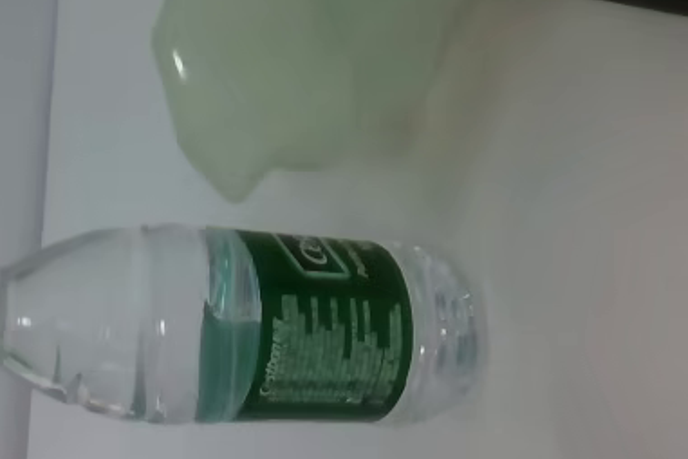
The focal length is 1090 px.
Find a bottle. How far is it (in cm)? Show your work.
Pixel: (156, 324)
Endpoints: (194, 228), (194, 421)
Apparent size = 421 - 228 = 193 px
Real size ≈ 5.7 cm
Depth = focal length * real size / apparent size = 1090 * 5.7 / 193 = 32.2 cm
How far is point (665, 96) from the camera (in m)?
0.296
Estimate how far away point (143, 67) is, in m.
0.690
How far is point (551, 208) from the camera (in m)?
0.331
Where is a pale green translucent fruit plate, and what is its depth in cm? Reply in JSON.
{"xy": [297, 49], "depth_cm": 47.1}
